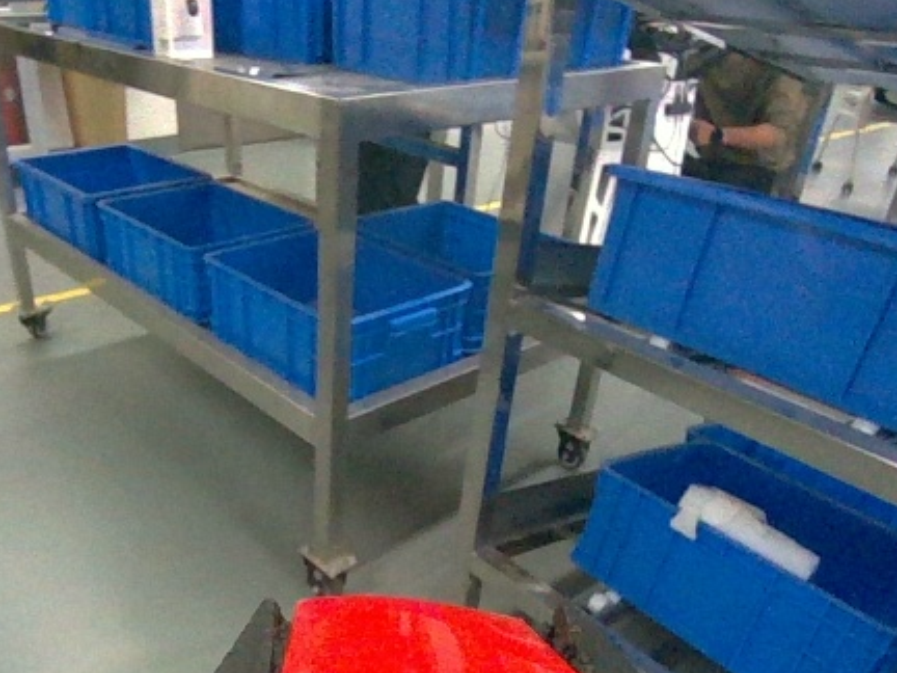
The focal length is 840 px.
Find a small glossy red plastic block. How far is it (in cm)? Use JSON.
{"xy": [381, 671], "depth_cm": 8.2}
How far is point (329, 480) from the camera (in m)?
1.428
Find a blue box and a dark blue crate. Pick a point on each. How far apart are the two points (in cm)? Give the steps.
Blue box: at (860, 314), depth ≈ 80.9 cm
Dark blue crate: at (825, 642), depth ≈ 99.1 cm
Difference in the image plane ≈ 37.1 cm
Depth difference = 99.1 - 80.9 = 18.2 cm
Straight-line distance = sqrt(difference in the image plane^2 + depth difference^2) = sqrt(37.1^2 + 18.2^2) = 41.3 cm
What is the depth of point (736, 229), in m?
0.890
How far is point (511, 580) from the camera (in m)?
1.240
